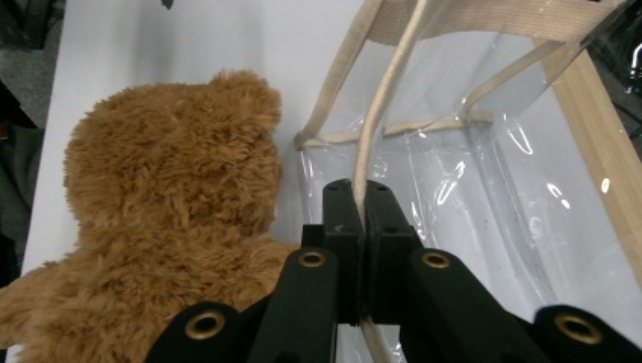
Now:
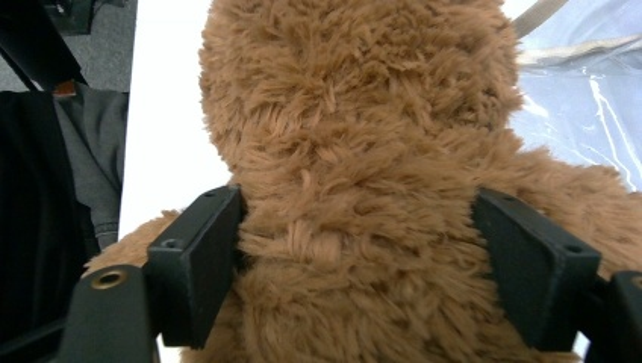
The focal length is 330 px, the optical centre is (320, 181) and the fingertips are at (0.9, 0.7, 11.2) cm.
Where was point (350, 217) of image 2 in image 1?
[111, 287]
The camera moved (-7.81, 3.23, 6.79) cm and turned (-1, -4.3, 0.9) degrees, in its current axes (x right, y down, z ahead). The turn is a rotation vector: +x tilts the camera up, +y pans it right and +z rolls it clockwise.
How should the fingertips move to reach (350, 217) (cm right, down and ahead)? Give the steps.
Match in image 1: (111, 287)
Lens distortion: small
Corrected for the turn = (111, 287) rotated by (1, 4.3, -0.9) degrees = (147, 279)
Disparity in x = 147 − 350 = -203 px
Pixels from centre = 147 − 320 = -173 px
Depth = (focal length × move right − pixels from centre × move ahead) ÷ disparity = (330 × (-7.81) − (-173) × 6.79) ÷ (-203) = (-2577.3 − (-1174.67)) ÷ (-203) = -1402.63 ÷ (-203) = 6.9 cm
Right of the camera = (x − centre x) × depth ÷ focal length = (350 − 320) × 6.9 ÷ 330 = 0.6 cm
Down from the camera = (y − centre y) × depth ÷ focal length = (217 − 181) × 6.9 ÷ 330 = 0.8 cm
Offset = (right, down, depth) − fingertips = (0.6, 0.8, 6.9) − (0.9, 0.7, 11.2) = (-0.3, 0.1, -4.3) cm
Is that point where the fingertips would close? maybe
